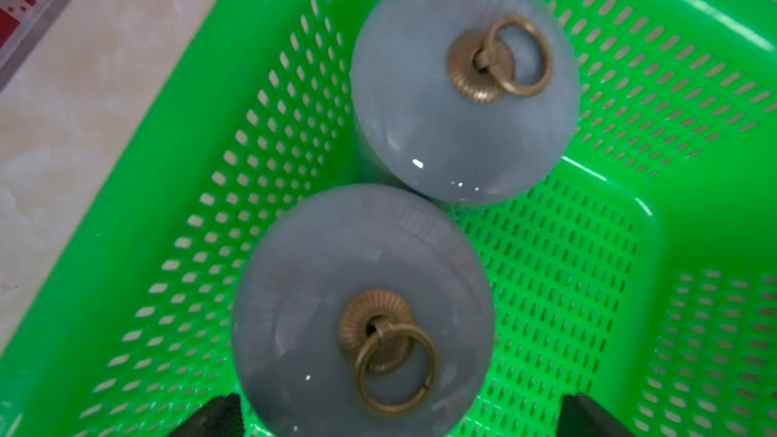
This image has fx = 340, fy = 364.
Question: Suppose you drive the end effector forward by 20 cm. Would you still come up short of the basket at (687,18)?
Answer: No

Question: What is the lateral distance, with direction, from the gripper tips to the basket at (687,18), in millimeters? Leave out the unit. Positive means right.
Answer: 110

